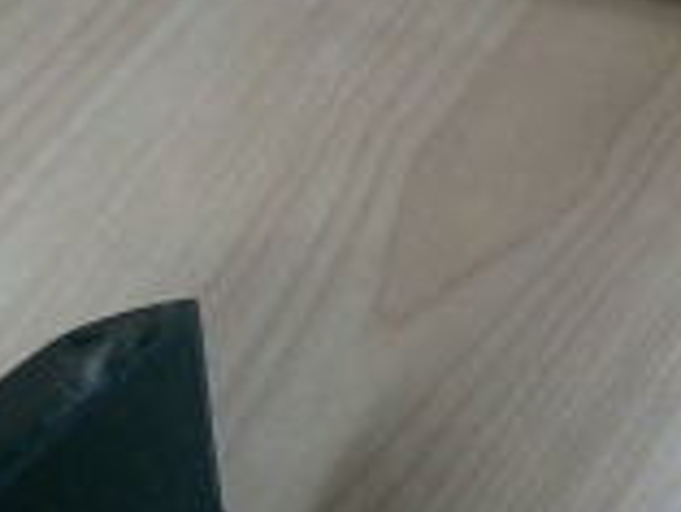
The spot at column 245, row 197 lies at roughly fourteen centimetres from the camera.
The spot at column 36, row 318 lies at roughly thirteen centimetres from the camera.
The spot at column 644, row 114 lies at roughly thirteen centimetres from the camera.
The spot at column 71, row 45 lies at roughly fifteen centimetres from the camera.
